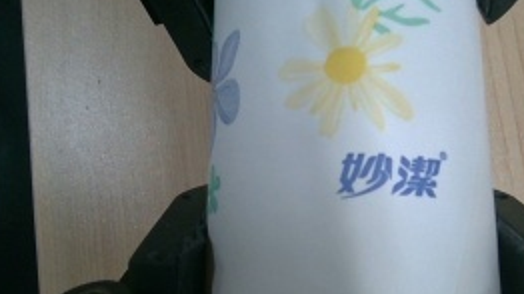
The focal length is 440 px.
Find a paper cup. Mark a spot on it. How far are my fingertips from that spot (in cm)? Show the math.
Where the fingertips would meet: at (335, 214), depth ≈ 11.2 cm
Paper cup: at (353, 225), depth ≈ 6.1 cm
Forward = object depth - fingertip depth = 6.1 - 11.2 = -5.1 cm
Right of the fingertips ≈ -0.2 cm
Down from the fingertips ≈ -0.2 cm
Distance = √(forward² + right² + down²) = √((-5.1)² + (-0.2)² + (-0.2)²) = 5.1 cm
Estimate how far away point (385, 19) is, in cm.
6.3
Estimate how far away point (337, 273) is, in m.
0.061
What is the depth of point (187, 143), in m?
0.170
